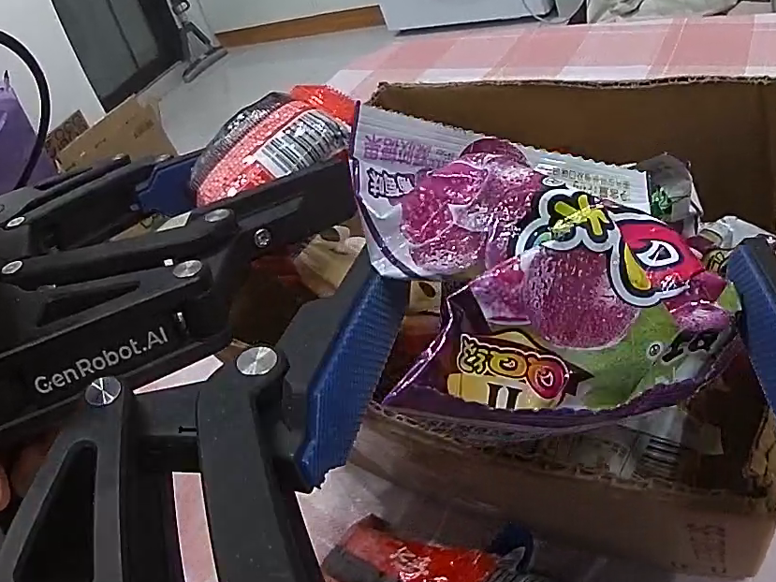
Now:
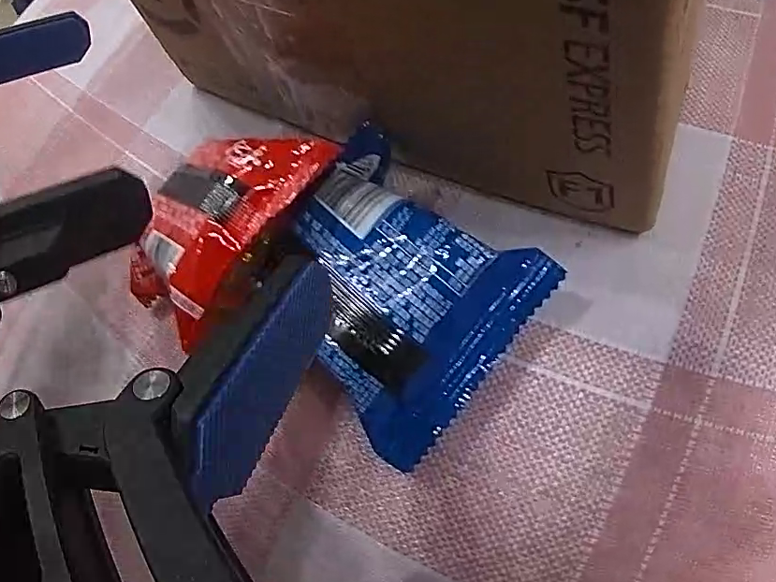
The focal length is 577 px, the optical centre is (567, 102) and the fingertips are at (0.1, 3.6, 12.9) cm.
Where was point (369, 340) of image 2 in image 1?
out of view
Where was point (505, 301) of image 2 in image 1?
out of view
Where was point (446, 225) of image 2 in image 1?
out of view
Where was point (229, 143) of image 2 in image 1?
[391, 544]
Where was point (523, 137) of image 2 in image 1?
[649, 546]
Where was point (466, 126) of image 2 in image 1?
[605, 541]
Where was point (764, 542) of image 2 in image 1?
out of view
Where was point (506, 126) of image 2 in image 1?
[641, 546]
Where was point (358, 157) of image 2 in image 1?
[508, 551]
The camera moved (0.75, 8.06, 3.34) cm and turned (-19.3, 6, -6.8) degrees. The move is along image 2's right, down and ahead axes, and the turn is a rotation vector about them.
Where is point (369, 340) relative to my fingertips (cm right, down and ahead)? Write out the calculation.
Same point in image 1: out of view, so can't triangulate
Depth ≈ 13.3 cm
Right of the camera ≈ -5.1 cm
Down from the camera ≈ 6.1 cm
Offset = (right, down, depth) − fingertips = (-5.1, 6.1, 13.3) − (0.1, 3.6, 12.9) = (-5.2, 2.5, 0.4) cm
Between the fingers? no
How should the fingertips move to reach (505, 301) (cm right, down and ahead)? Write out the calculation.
Same point in image 1: out of view, so can't triangulate
Depth ≈ 14.3 cm
Right of the camera ≈ -1.6 cm
Down from the camera ≈ 5.2 cm
Offset = (right, down, depth) − fingertips = (-1.6, 5.2, 14.3) − (0.1, 3.6, 12.9) = (-1.7, 1.6, 1.4) cm
Between the fingers? no
